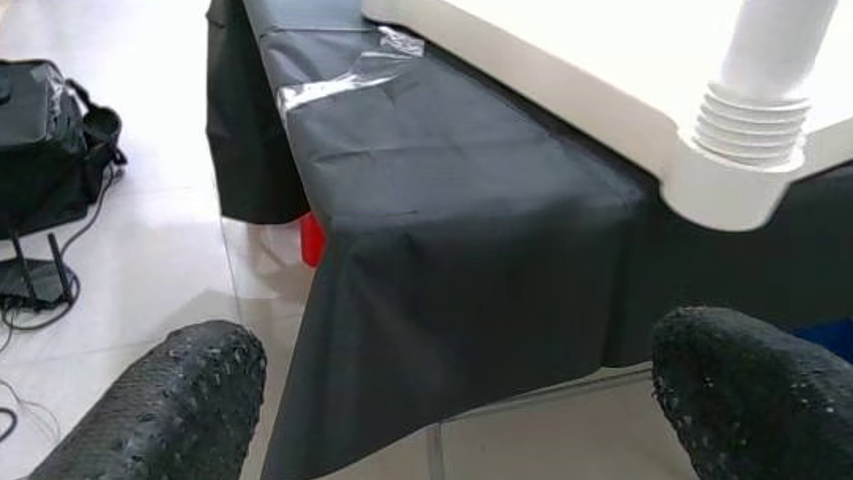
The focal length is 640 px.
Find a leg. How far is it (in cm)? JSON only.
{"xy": [790, 26], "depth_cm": 25.8}
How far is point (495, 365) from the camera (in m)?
0.327
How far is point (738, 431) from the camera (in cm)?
8.0
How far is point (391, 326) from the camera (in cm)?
30.0
